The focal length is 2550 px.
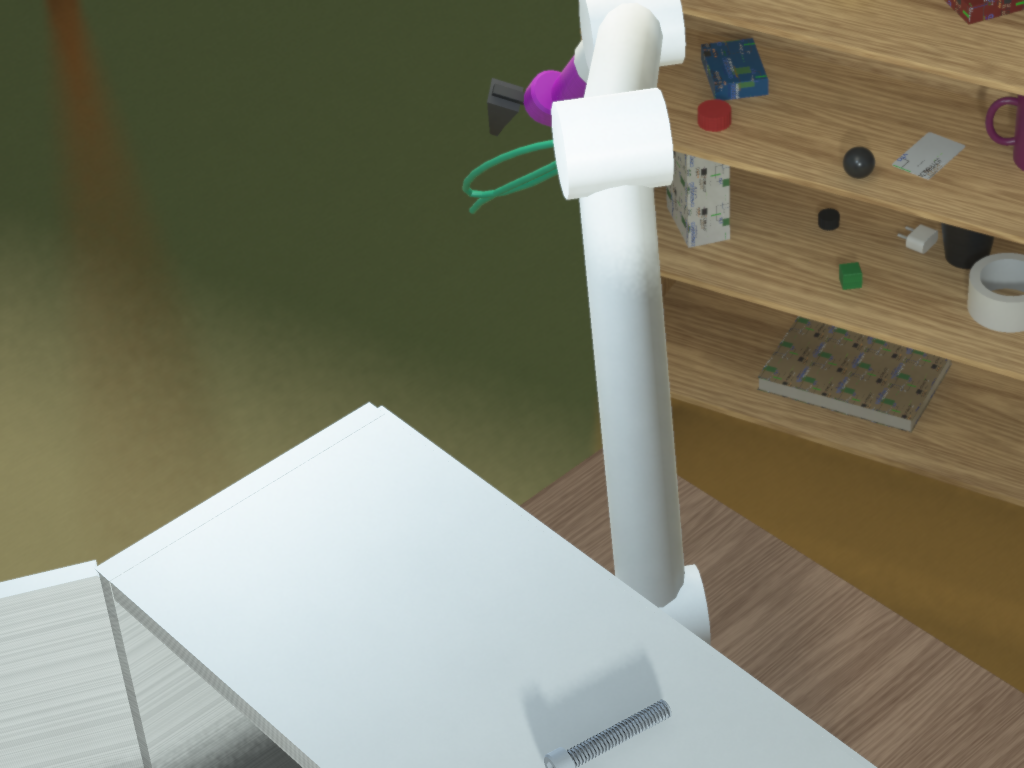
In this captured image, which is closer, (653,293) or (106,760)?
(106,760)

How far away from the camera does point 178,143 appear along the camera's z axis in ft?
13.177

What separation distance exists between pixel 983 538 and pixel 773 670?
115.6 cm

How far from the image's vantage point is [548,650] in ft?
4.254

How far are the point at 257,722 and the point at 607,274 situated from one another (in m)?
0.613

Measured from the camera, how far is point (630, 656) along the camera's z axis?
129.0cm

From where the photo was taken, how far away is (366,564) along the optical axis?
135.2 centimetres

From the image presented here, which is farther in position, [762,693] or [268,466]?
[268,466]

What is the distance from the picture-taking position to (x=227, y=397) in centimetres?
353.6

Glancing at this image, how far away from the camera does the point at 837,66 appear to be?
331.0 centimetres

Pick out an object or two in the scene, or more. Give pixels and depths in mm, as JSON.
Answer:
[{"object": "bolt", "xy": [608, 737], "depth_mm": 1234}]

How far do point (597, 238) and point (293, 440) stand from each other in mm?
1706

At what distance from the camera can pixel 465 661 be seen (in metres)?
1.294

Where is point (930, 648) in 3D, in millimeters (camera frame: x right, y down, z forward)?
(353, 223, 2150)

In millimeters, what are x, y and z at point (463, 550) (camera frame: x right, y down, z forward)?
(-26, 89, 1356)

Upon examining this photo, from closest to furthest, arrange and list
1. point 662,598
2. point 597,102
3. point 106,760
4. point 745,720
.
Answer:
point 745,720, point 106,760, point 597,102, point 662,598

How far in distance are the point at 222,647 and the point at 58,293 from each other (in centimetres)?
249.7

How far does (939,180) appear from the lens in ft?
10.194
